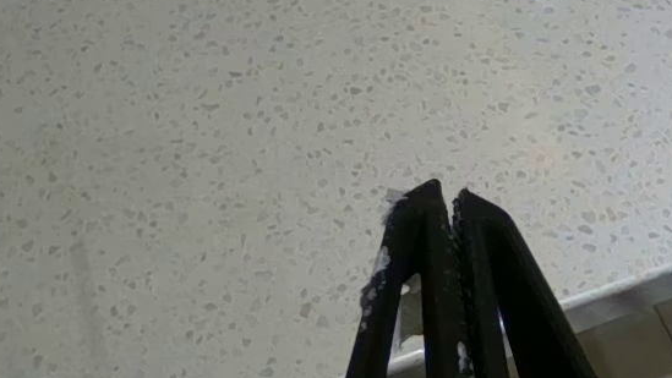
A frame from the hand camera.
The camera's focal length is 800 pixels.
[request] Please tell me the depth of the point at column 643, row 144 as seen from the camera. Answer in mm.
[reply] Along the camera's viewing axis, the point at column 643, row 144 is 286 mm out.
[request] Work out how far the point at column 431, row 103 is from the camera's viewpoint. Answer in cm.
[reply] The z-distance from the camera to the point at column 431, row 103 is 30.0 cm.
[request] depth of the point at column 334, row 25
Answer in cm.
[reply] The point at column 334, row 25 sits 32.0 cm from the camera.
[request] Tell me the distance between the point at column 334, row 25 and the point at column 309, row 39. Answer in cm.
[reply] Taking depth into account, the point at column 334, row 25 and the point at column 309, row 39 are 1.2 cm apart.
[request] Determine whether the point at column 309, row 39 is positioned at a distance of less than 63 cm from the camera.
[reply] yes
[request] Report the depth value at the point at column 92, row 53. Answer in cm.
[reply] In this image, the depth of the point at column 92, row 53 is roughly 32.0 cm.
